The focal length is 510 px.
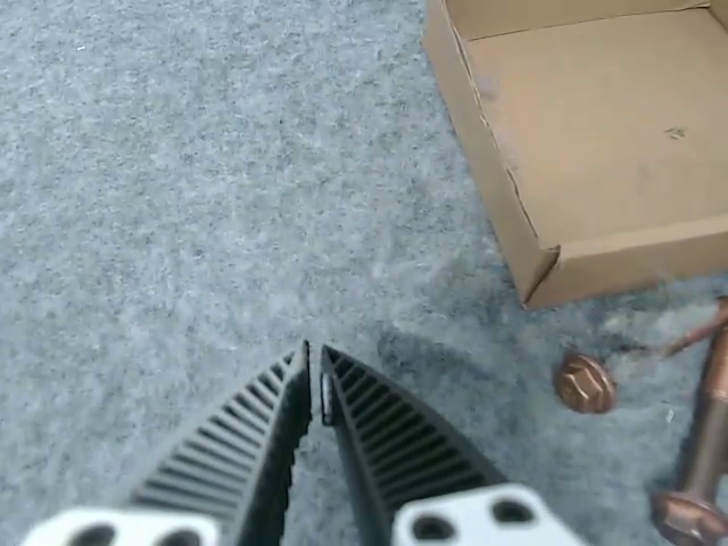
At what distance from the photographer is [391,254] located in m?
0.203

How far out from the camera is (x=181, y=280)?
202 mm

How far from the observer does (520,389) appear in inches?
6.96

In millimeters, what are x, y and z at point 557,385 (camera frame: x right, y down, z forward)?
(66, 37, 175)

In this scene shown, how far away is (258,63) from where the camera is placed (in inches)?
10.07

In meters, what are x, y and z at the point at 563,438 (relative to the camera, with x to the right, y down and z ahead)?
(0.066, 0.054, 0.169)

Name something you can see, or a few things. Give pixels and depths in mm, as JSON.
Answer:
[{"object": "box", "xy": [489, 172], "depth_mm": 195}]

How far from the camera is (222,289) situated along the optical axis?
0.199 meters

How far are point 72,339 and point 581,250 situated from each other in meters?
0.182

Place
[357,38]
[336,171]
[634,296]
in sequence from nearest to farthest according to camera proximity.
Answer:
1. [634,296]
2. [336,171]
3. [357,38]

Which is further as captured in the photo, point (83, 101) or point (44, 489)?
point (83, 101)

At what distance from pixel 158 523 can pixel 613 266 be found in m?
0.152

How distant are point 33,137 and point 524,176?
224 mm

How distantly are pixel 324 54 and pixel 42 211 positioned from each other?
0.149m

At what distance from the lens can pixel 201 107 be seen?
0.801 feet

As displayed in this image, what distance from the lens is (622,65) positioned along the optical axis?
0.240 metres

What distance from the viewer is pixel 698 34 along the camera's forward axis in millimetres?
249

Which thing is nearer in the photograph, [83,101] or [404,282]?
[404,282]
